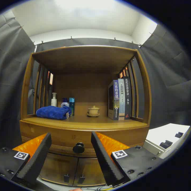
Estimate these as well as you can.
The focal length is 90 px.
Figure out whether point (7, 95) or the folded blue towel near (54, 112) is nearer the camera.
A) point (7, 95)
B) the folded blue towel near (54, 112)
B
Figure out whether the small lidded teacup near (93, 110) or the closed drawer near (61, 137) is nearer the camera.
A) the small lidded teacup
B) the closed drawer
B
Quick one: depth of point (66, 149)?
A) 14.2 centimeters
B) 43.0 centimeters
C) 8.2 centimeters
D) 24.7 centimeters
D
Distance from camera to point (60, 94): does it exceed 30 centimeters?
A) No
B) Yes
B
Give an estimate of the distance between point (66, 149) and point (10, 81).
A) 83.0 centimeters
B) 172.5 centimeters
A
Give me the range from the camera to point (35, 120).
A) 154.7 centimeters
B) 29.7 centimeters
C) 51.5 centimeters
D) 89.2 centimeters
B
